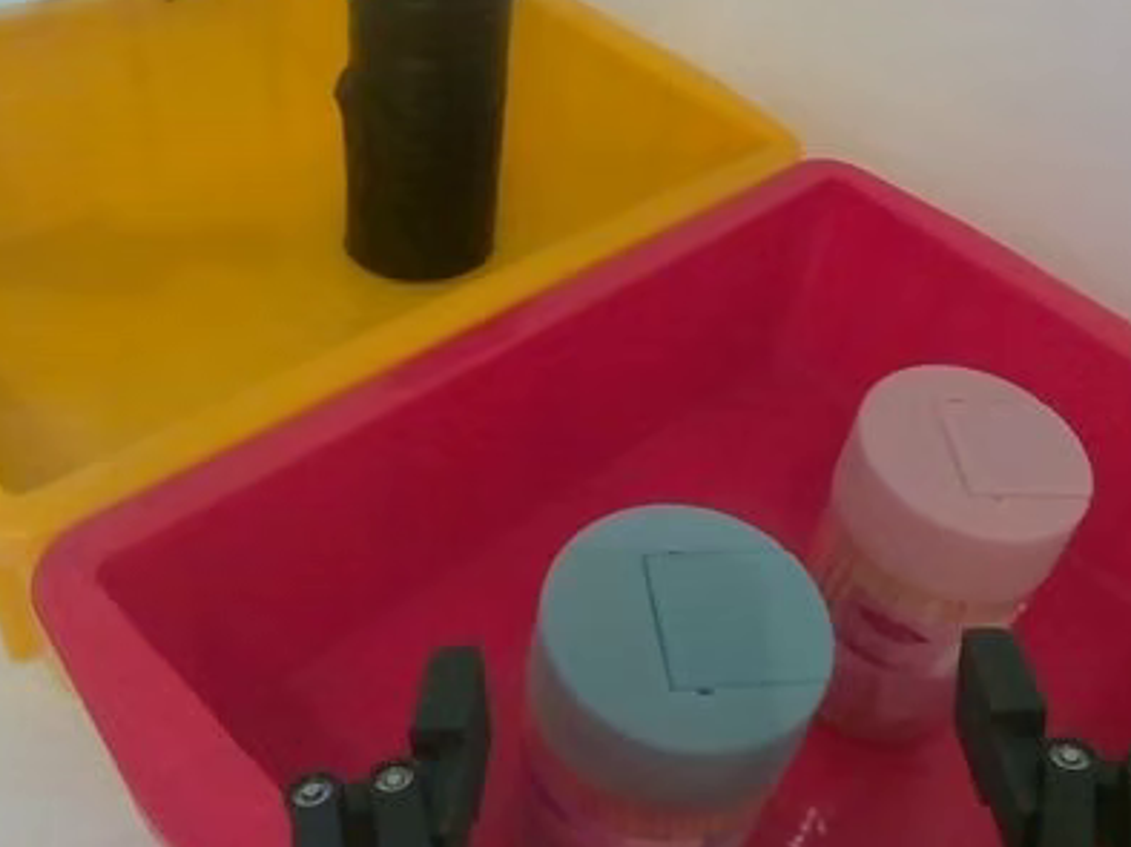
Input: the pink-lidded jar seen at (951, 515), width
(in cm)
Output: 4.4
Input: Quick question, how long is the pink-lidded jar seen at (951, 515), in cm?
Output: 8.5
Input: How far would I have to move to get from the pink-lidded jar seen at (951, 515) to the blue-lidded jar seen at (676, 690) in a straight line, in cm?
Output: 6.9
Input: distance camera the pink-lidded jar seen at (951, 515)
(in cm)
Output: 21.2
